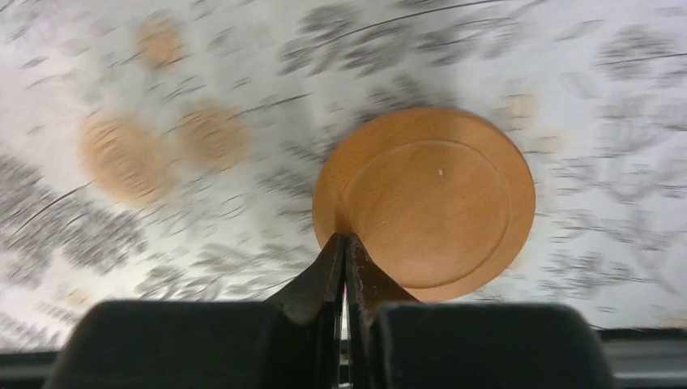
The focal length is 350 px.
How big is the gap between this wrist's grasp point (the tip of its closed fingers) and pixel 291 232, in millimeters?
26

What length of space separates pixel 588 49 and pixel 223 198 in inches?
5.91

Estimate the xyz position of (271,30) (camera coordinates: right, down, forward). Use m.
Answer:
(-0.026, -0.059, 0.123)

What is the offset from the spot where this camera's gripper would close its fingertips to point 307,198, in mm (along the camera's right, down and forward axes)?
(-16, -18, 1)

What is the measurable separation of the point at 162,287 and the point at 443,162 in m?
0.15

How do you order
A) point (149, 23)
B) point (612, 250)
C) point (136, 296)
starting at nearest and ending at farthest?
1. point (149, 23)
2. point (612, 250)
3. point (136, 296)

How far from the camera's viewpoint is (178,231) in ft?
0.53

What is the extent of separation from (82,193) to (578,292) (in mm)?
233

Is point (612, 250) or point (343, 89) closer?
point (343, 89)

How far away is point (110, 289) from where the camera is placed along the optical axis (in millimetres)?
181

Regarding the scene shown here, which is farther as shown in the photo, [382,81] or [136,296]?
[136,296]

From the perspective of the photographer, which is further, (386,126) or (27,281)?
(27,281)

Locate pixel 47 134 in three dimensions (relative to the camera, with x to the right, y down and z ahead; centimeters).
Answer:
(-12.6, -2.7, 14.6)

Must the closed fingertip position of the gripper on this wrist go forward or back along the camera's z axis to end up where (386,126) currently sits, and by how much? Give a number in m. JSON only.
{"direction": "back", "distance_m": 0.018}

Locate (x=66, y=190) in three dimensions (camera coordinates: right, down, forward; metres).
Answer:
(-0.127, -0.004, 0.157)

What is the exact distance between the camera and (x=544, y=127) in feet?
0.43

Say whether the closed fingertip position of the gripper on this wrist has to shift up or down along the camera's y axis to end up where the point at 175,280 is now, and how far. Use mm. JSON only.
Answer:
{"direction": "down", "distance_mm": 23}

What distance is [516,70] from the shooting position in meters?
0.12

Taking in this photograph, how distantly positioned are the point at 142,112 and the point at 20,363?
19.7 cm

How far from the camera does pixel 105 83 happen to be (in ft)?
0.44

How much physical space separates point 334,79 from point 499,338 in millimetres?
114

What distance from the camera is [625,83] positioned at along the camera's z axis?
0.12 m

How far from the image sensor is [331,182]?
14.1 cm

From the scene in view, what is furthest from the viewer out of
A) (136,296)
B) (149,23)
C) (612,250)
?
(136,296)

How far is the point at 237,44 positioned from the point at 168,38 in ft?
0.09

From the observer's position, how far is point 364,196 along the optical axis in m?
0.14

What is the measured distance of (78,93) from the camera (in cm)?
13.7
